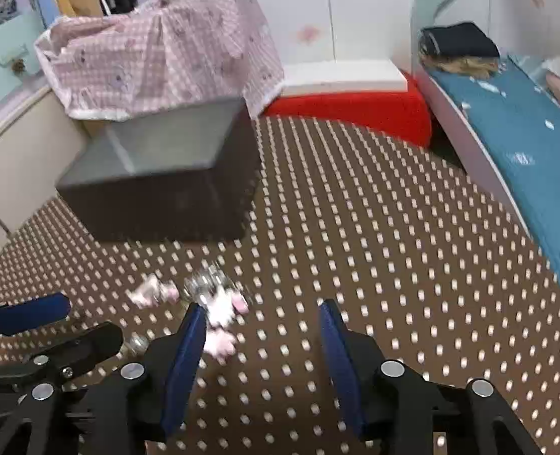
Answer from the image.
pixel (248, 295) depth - 18.7 centimeters
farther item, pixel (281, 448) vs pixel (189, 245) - pixel (189, 245)
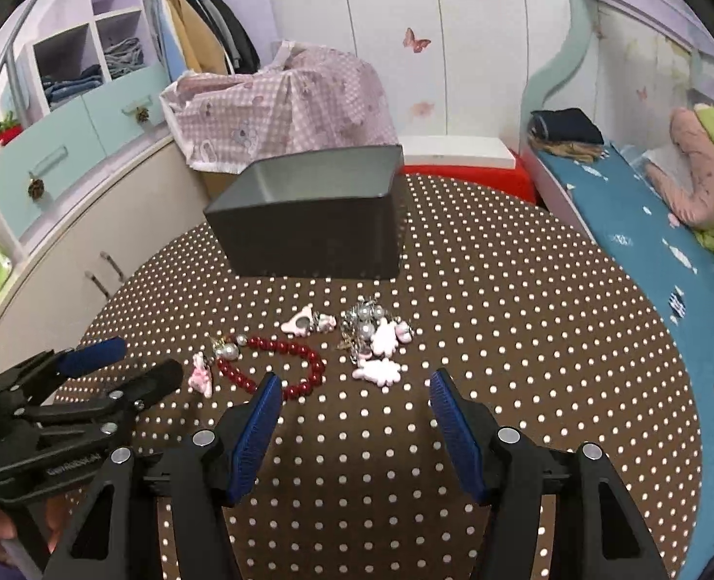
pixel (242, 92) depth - 64.8 centimeters
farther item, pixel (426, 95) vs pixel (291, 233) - pixel (426, 95)
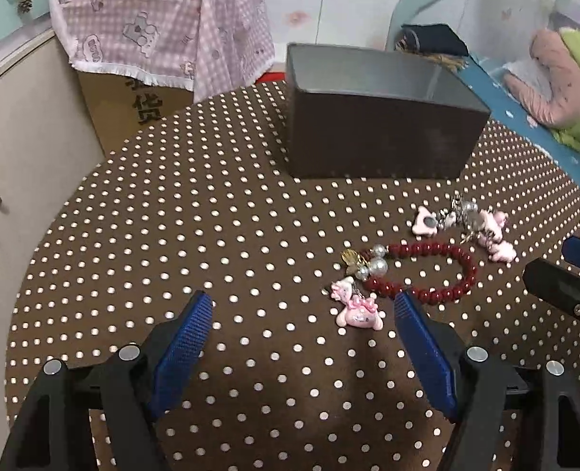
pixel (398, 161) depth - 19.7 centimeters
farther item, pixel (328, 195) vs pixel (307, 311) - pixel (328, 195)
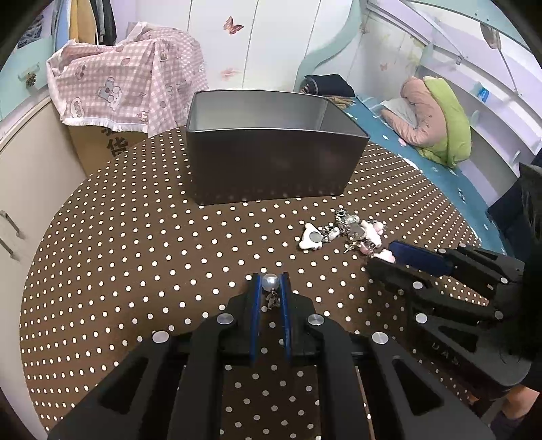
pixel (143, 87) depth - 44.7 centimeters
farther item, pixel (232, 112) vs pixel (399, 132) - pixel (399, 132)
